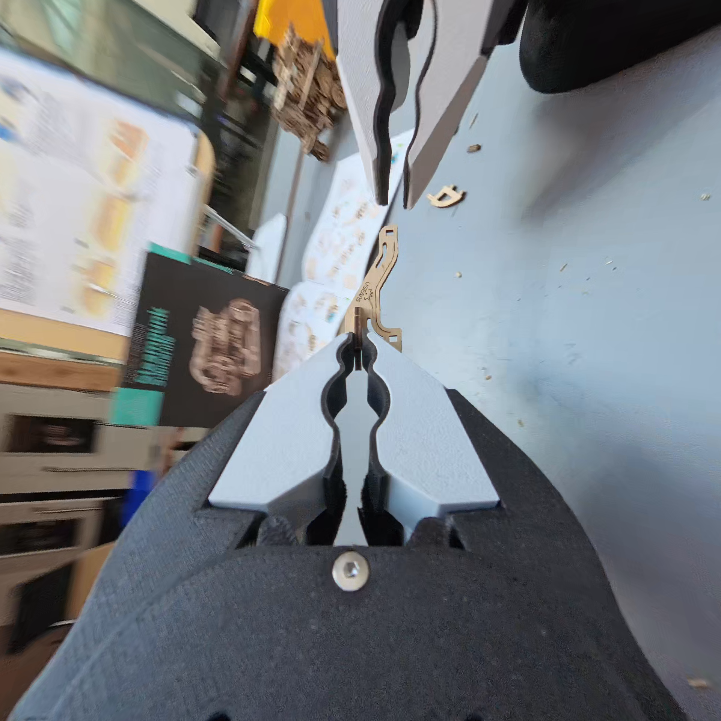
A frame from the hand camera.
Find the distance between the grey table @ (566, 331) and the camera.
5.6 inches
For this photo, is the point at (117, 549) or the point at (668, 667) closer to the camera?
the point at (117, 549)
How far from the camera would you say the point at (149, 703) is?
1.5 inches
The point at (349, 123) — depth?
14.7 inches
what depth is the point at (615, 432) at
4.8 inches
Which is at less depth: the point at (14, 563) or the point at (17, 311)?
the point at (17, 311)
